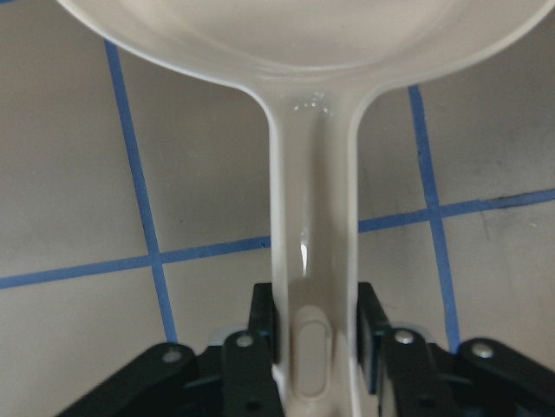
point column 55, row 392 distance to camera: 36.5 centimetres
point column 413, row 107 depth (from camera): 32.4 centimetres
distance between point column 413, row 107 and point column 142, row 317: 28.8 centimetres
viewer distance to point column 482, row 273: 33.4 centimetres
